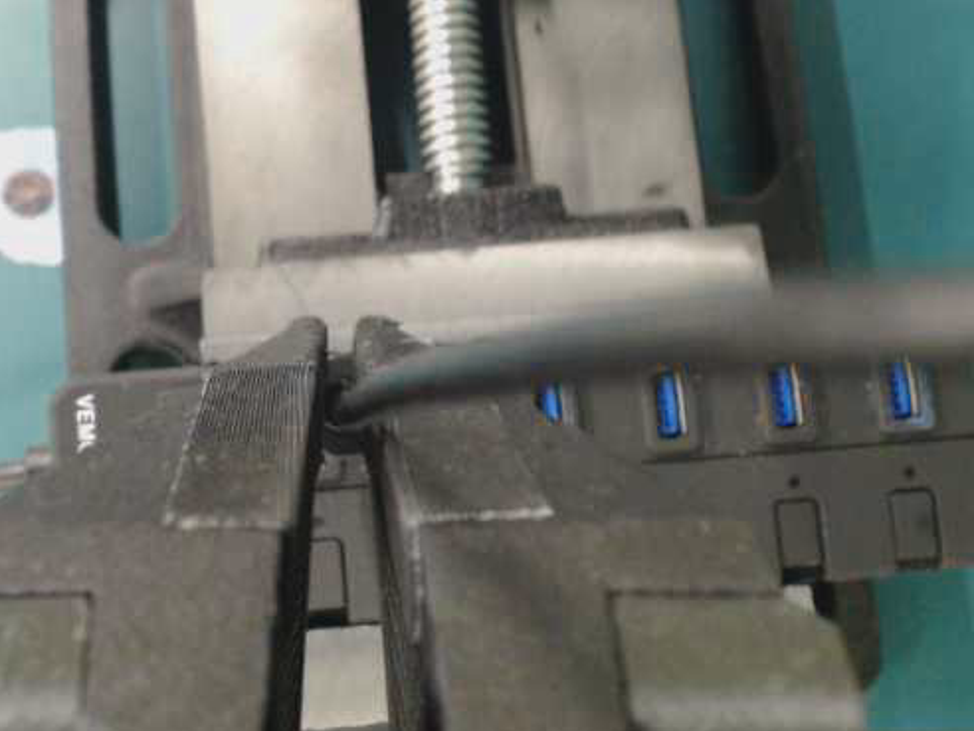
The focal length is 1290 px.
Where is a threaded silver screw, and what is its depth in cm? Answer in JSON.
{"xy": [448, 60], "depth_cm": 24.2}
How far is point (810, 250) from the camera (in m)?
0.272
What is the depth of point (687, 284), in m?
0.226
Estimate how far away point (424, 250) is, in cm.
22.6
